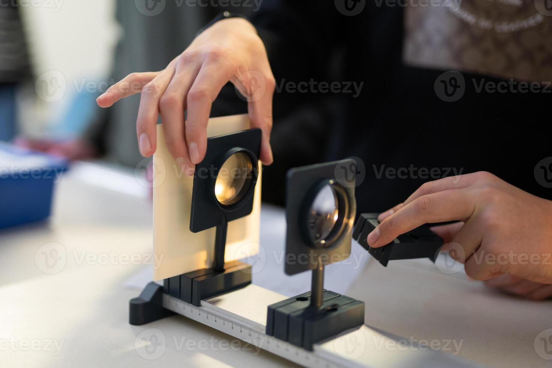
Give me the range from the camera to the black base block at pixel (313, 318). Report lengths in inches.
21.6
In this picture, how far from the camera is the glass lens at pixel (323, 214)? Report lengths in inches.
22.2
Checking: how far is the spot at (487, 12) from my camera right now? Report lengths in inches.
31.0
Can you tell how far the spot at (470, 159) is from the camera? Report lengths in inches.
32.3
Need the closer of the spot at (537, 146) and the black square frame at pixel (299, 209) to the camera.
black square frame at pixel (299, 209)
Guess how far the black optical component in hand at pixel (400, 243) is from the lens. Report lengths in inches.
23.3
